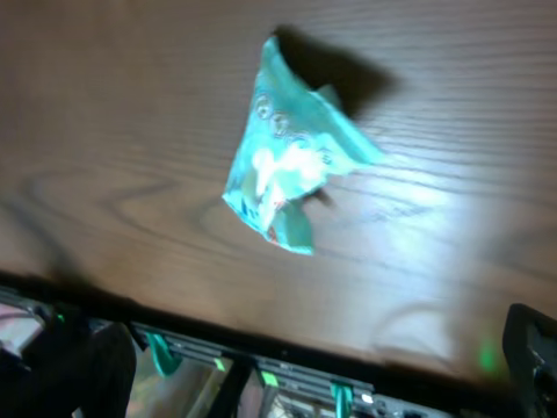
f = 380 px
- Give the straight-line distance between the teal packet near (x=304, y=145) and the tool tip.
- 4.5 in in a straight line.
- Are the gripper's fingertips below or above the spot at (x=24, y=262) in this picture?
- In the picture, the gripper's fingertips are below the spot at (x=24, y=262).
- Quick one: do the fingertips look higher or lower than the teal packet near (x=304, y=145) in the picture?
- The fingertips are lower in the picture.
